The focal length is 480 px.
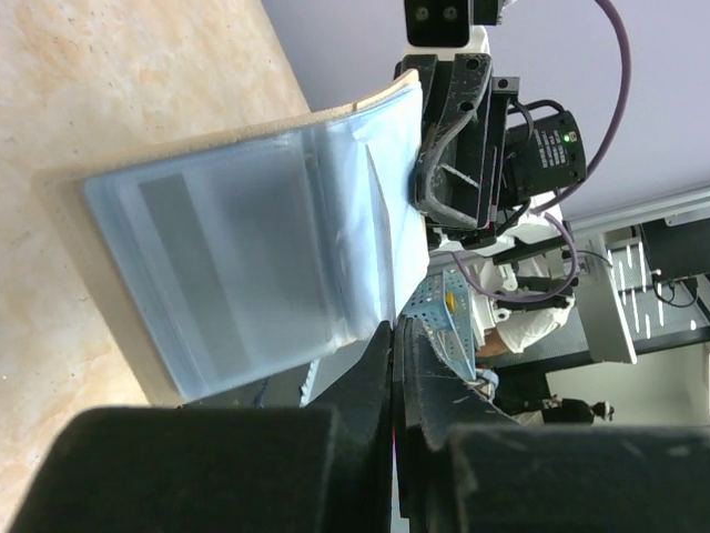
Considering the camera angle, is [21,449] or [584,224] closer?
[21,449]

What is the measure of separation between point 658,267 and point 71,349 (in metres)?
0.958

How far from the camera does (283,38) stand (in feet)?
2.306

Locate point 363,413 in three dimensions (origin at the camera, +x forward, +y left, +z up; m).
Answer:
(0.078, -0.002, -0.024)

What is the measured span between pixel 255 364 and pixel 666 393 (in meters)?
5.544

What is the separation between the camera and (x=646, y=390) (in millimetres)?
4638

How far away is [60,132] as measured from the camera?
0.968ft

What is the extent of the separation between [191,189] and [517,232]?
46.7 centimetres

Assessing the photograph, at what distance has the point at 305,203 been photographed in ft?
0.600

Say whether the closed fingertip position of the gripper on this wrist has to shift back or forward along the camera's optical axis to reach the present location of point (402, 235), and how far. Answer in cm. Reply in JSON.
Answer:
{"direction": "forward", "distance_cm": 6.7}

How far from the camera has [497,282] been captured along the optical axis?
1.378 metres

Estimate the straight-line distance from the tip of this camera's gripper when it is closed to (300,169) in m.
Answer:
0.070

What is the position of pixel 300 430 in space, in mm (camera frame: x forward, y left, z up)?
(34, 4, -11)

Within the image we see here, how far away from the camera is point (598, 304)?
3.363 feet

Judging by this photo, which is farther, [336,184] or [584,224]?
[584,224]

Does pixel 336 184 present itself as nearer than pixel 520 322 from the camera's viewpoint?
Yes

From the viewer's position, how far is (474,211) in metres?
0.272

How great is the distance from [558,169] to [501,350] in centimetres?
131.3

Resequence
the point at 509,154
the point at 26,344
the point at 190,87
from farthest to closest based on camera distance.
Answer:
1. the point at 190,87
2. the point at 509,154
3. the point at 26,344

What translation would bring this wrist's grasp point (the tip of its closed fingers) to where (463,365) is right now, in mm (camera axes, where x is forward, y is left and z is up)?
(756, -194, -171)

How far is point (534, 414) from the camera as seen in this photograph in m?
5.017

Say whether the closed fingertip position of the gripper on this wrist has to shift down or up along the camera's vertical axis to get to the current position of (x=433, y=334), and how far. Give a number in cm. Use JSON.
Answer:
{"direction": "down", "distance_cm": 10.4}

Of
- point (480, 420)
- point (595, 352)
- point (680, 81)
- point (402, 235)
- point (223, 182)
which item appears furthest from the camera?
point (595, 352)

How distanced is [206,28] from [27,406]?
0.386 meters

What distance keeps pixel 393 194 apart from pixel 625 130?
677 mm

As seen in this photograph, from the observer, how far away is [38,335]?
25.3cm

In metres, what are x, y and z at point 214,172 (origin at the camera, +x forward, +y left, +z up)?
(0.166, 0.047, 0.032)
